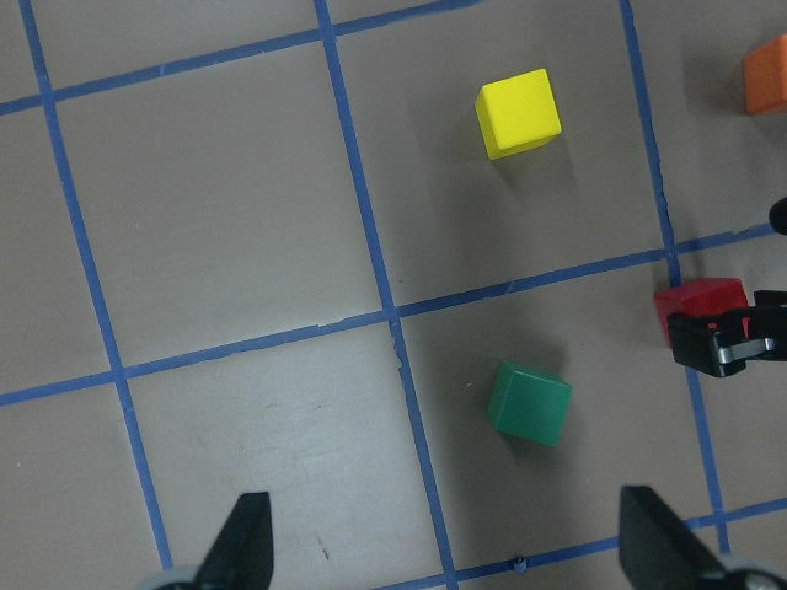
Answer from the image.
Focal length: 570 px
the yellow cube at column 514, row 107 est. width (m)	0.06
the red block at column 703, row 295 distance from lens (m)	0.43
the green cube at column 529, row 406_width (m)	0.06
